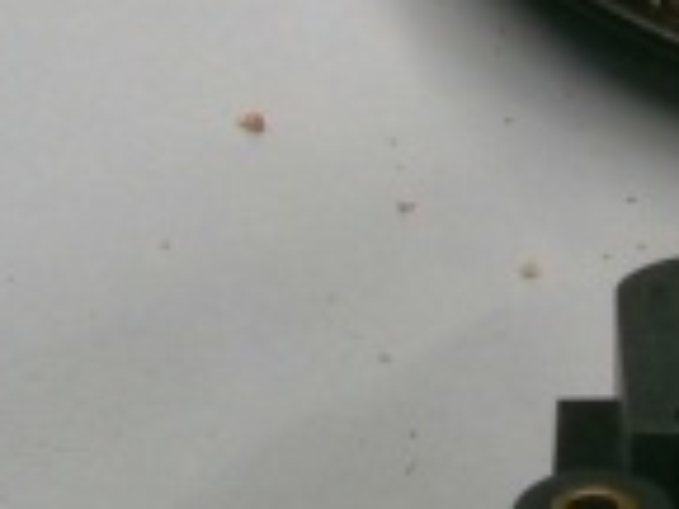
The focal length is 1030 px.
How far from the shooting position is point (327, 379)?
0.152 metres

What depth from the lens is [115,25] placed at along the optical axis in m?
0.206

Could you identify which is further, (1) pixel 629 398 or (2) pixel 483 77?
(2) pixel 483 77

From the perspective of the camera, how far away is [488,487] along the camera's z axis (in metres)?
0.139

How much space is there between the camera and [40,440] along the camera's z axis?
15.0 cm

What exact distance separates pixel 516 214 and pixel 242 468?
61 mm

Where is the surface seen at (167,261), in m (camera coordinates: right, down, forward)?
(-0.025, 0.001, 0.168)

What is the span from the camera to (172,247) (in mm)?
170

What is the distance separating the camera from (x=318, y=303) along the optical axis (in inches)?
6.34

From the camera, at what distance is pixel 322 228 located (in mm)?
171

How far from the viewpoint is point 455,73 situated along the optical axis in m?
0.195

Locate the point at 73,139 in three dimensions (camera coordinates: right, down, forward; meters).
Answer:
(-0.042, -0.019, 0.187)

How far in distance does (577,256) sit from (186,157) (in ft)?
0.221

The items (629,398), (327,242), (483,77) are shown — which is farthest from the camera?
(483,77)

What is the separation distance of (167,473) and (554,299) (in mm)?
61

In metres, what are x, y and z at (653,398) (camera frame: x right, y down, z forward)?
(0.025, 0.011, 0.078)

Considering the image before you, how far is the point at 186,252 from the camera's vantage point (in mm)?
170

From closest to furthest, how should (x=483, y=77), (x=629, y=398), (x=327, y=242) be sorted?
(x=629, y=398) < (x=327, y=242) < (x=483, y=77)

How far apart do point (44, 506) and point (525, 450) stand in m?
0.062

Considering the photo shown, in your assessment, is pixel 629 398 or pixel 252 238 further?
pixel 252 238

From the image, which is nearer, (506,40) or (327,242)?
(327,242)

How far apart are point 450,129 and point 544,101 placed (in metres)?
0.019

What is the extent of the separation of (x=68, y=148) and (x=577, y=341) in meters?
0.091
